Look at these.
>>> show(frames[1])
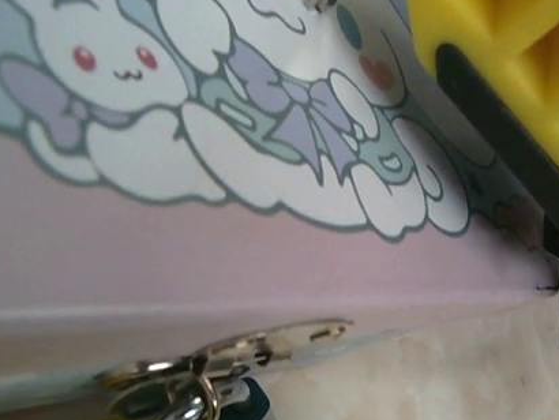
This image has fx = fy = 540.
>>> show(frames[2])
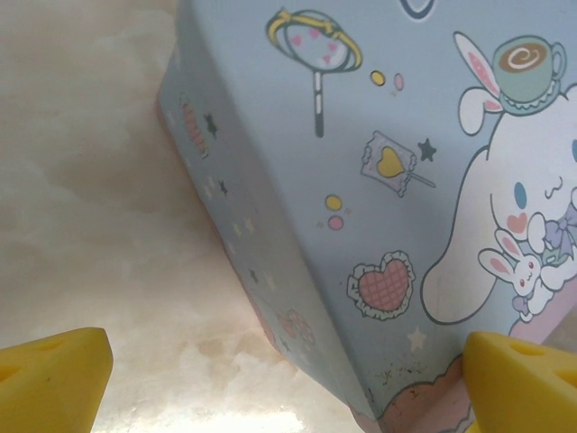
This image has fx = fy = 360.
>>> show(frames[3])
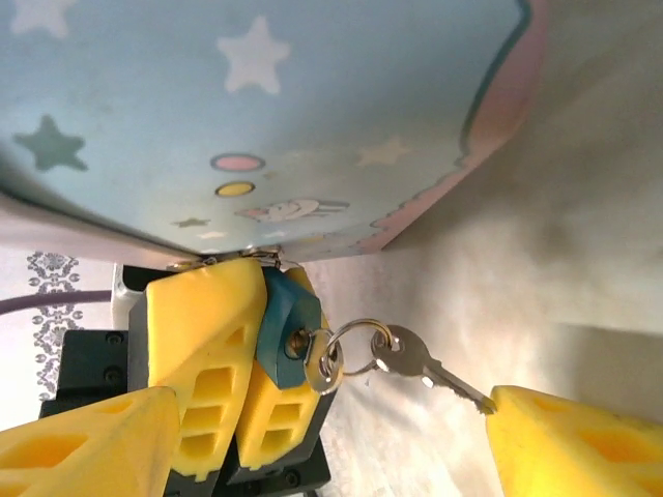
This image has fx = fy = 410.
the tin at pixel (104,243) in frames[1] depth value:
4.3 cm.
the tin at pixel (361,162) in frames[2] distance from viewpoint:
7.9 cm.
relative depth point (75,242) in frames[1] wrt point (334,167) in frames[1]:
-2.7 cm.
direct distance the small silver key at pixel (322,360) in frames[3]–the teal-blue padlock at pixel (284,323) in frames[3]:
1.4 cm.
